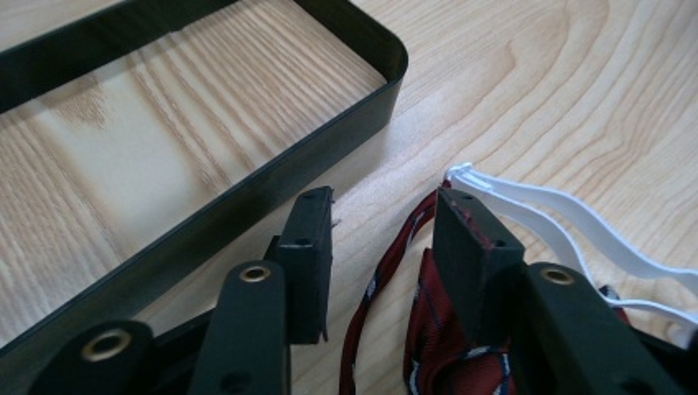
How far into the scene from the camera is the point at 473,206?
0.089 metres

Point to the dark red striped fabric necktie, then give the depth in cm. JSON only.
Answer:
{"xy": [428, 346], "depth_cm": 10.6}

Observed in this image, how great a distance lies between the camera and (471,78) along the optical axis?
0.174m

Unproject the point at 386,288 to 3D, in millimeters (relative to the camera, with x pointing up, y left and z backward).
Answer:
(-33, -13, -128)

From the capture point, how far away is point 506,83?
0.571 ft

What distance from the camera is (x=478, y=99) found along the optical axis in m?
0.168

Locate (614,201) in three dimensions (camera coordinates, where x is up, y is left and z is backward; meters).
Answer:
(-0.002, -0.112, -0.150)

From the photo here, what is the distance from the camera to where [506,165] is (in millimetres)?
153

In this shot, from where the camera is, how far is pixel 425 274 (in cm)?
12.9

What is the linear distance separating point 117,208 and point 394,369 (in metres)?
0.110

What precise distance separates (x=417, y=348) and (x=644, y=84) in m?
0.179

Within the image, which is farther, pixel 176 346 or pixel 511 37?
pixel 511 37

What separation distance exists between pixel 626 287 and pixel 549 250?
31mm

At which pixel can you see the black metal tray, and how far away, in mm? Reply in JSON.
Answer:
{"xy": [249, 185], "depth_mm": 110}

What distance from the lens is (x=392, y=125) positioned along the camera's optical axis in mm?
159

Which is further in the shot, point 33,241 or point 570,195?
point 570,195

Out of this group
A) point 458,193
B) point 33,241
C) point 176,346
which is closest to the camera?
point 176,346

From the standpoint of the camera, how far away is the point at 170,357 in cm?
6.4

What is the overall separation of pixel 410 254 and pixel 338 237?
2.8cm
